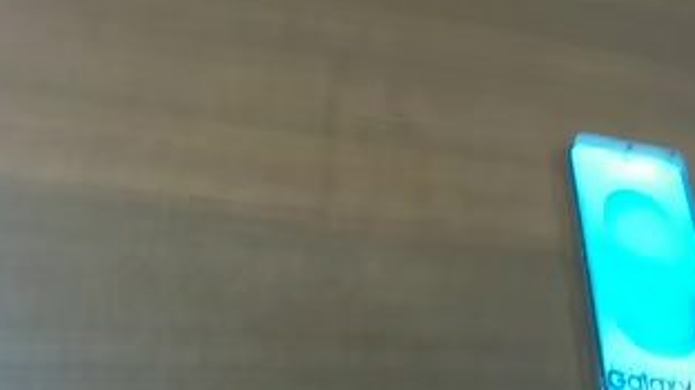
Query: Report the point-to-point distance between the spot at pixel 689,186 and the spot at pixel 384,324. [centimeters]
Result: 19.4
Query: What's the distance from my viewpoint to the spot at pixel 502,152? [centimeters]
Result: 37.2
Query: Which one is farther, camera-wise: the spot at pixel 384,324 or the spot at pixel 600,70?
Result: spot at pixel 600,70
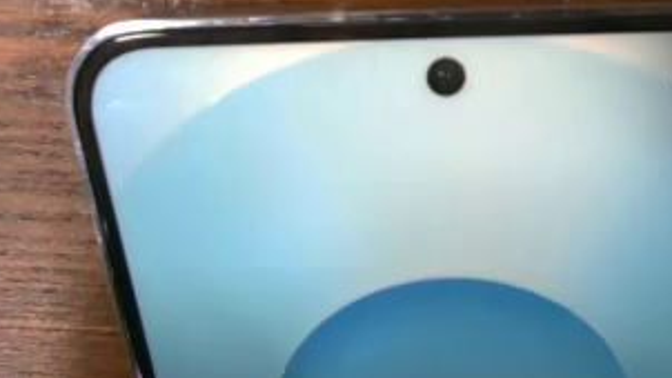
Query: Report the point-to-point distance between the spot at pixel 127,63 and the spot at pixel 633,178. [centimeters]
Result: 5.2
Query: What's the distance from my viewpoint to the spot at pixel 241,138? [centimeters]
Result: 7.5
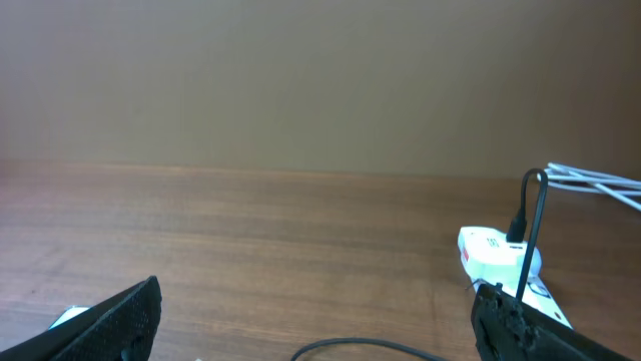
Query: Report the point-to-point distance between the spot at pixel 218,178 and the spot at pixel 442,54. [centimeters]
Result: 45.2
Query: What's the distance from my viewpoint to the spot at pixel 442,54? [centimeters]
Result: 52.7
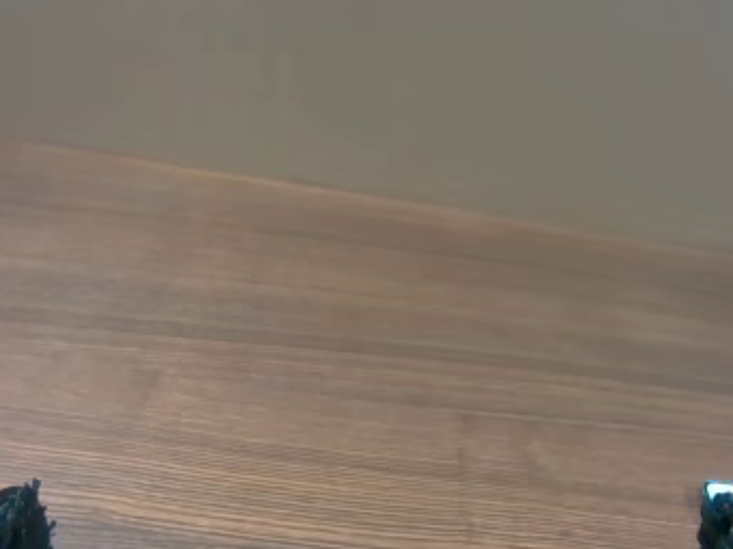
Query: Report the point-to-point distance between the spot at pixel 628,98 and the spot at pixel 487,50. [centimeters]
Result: 12.7
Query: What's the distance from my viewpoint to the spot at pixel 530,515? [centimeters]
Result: 32.9
